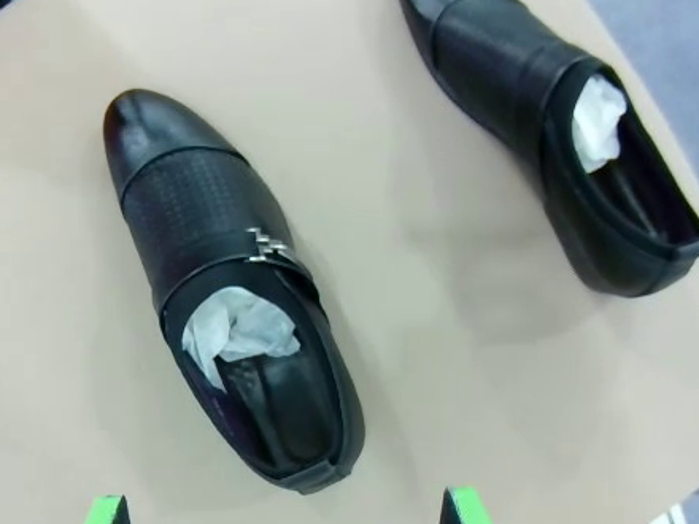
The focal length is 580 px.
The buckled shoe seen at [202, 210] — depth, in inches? 11.9 in
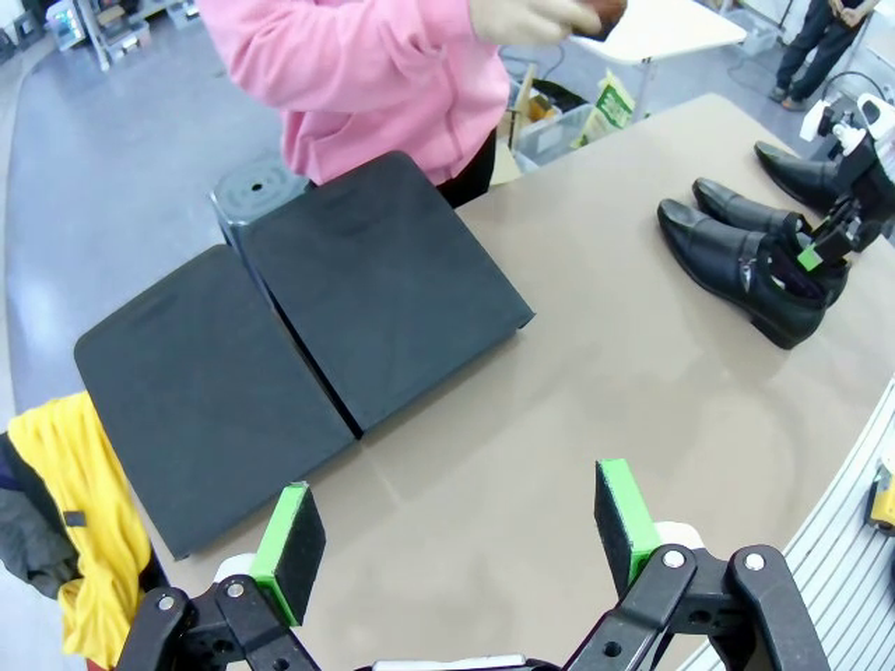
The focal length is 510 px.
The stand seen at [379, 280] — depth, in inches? 20.1 in
